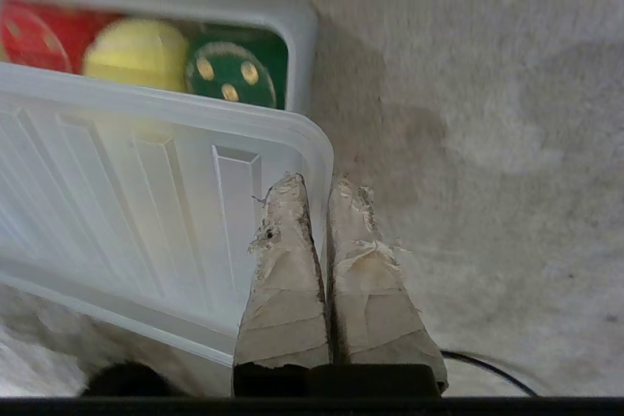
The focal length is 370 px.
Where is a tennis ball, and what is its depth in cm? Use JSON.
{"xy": [137, 51], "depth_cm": 17.4}
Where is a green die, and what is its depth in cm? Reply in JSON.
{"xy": [237, 55], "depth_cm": 16.0}
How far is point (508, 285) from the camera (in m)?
0.249
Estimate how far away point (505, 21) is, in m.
0.164
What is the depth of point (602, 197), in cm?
19.7
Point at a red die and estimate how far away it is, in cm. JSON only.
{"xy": [47, 30], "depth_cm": 18.1}
